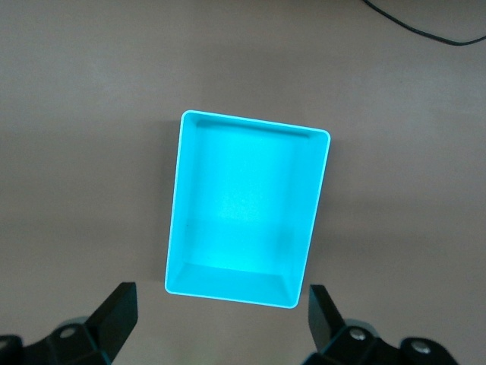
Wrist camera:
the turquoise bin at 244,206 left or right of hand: right
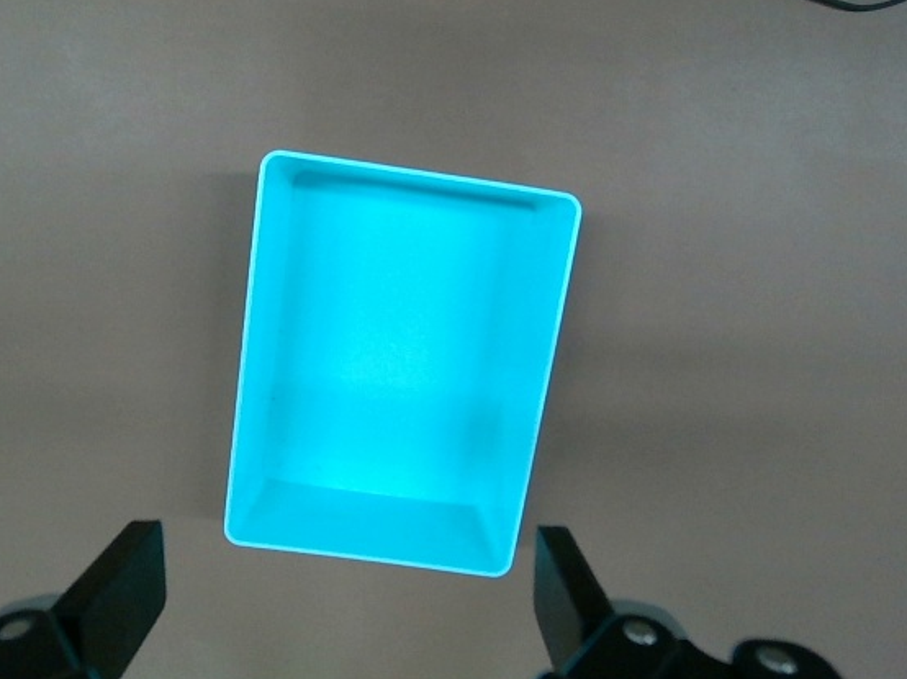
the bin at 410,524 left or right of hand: right
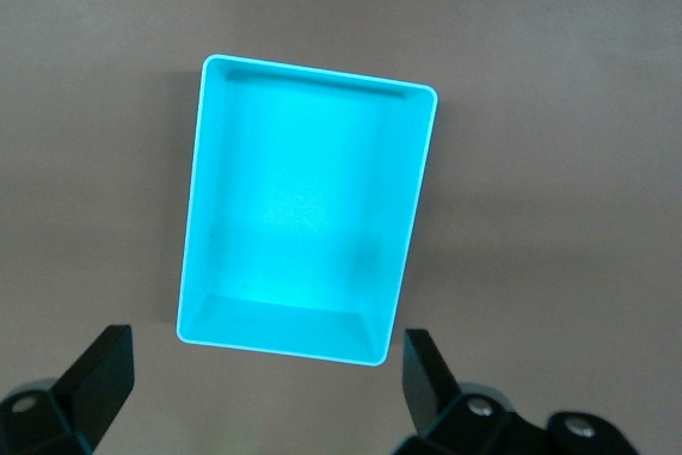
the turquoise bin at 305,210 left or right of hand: right
